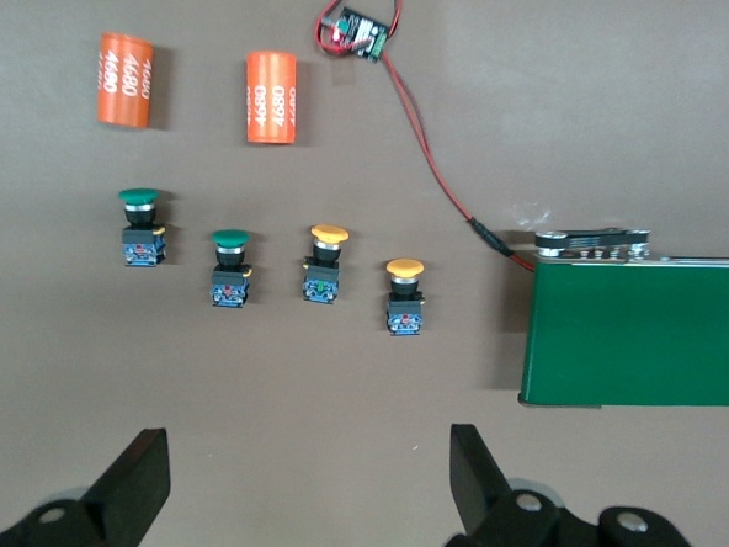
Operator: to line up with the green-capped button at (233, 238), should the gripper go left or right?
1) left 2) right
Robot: 1
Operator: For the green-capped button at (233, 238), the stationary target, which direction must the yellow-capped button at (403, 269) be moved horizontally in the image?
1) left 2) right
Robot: 1
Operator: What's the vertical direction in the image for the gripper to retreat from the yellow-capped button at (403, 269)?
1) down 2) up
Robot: 1
